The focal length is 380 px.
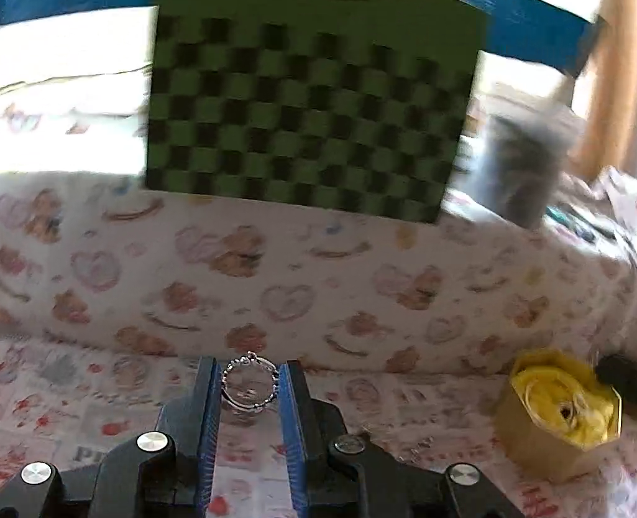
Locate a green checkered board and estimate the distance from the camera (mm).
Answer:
[310, 93], 174 mm

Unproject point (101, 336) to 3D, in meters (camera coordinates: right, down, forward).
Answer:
(-0.158, 0.058, 0.245)

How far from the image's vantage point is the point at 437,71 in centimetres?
17.7

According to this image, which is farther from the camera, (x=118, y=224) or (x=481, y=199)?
(x=481, y=199)

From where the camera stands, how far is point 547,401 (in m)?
0.285

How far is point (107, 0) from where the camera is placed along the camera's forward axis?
151 millimetres

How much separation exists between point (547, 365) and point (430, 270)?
0.180 m

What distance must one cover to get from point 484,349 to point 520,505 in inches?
5.77

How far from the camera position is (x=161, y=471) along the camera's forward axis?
63 mm

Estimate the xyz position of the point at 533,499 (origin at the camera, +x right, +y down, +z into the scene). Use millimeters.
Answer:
(170, 170, 209)

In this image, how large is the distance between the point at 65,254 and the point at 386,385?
0.260 metres

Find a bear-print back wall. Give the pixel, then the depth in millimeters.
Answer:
(123, 267), 224 millimeters

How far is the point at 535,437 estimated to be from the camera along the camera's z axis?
23.0 cm

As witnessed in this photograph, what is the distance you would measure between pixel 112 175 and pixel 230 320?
0.127 m

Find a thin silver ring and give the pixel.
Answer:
(249, 388)

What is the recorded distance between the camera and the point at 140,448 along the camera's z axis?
6.4cm

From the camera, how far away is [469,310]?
0.962 ft

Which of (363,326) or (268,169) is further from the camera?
(363,326)

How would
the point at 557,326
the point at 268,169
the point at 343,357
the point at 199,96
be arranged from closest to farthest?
the point at 199,96 → the point at 268,169 → the point at 343,357 → the point at 557,326

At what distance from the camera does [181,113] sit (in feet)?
0.548
